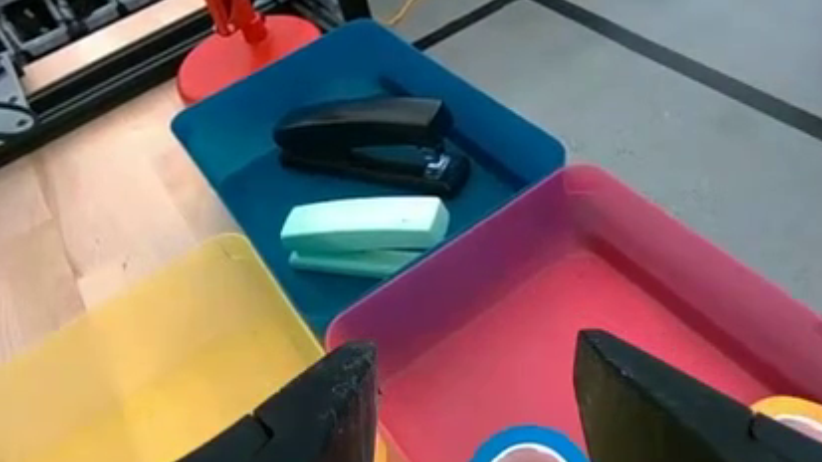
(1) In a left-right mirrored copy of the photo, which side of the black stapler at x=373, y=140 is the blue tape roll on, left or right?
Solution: left
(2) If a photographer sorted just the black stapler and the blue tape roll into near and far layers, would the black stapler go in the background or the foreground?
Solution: the background
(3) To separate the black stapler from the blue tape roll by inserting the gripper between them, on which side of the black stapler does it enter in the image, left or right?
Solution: right
